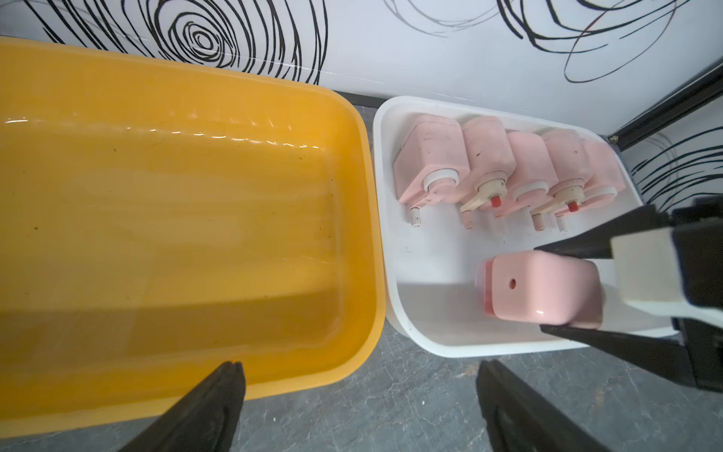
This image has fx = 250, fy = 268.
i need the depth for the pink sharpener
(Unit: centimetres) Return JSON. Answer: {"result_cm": 19.1}
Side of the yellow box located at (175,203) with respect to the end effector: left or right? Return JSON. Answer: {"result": "left"}
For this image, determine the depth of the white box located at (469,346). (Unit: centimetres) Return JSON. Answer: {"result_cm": 19.9}
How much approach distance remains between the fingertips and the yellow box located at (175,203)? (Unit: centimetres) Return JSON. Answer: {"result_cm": 16.7}
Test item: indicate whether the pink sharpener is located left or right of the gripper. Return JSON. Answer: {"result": "right"}
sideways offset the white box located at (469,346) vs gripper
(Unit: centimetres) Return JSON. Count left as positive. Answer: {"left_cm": -8.7}
